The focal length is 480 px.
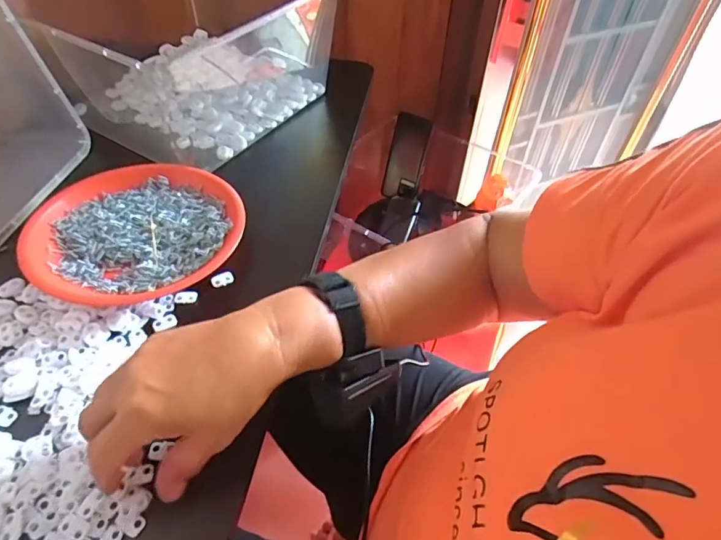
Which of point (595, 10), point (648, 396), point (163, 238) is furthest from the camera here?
point (595, 10)

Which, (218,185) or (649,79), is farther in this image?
(649,79)

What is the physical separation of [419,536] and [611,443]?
157 mm

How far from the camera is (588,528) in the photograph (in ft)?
0.623

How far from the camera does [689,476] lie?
0.590 ft

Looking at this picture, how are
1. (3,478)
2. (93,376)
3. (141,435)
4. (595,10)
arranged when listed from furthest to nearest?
(595,10)
(93,376)
(3,478)
(141,435)

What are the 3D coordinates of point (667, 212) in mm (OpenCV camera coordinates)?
(136, -26, 217)

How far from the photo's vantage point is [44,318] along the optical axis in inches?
15.63

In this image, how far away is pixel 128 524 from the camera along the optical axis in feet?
0.989

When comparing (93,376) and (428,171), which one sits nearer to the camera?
(93,376)

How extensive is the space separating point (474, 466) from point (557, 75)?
794mm

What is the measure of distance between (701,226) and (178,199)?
43.8cm

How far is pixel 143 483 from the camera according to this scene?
319 millimetres

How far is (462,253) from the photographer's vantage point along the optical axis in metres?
0.365

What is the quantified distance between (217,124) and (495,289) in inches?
16.06

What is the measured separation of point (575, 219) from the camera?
0.287 metres

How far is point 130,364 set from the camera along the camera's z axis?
0.941 ft

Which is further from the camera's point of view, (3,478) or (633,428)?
(3,478)

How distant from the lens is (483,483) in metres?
0.241

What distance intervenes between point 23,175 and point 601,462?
26.03 inches

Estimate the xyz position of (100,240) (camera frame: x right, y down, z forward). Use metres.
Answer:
(-0.245, -0.028, 0.443)

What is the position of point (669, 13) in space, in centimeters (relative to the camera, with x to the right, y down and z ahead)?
(52.4, -43.7, 82.9)

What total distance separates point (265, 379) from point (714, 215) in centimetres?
24.2
